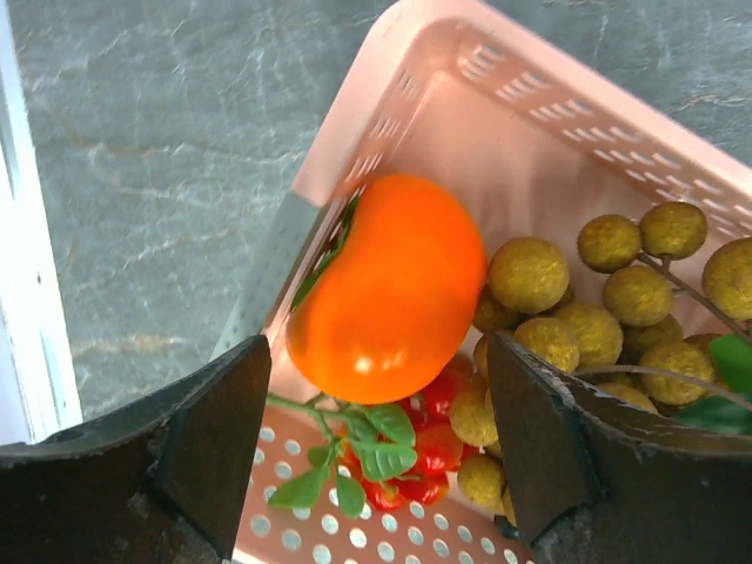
the pink basket at 458,99 side-to-side offset from the jaws: 0.034 m right
the pink basket at 458,99 forward separation from the gripper tips along the gripper's axis: 0.098 m
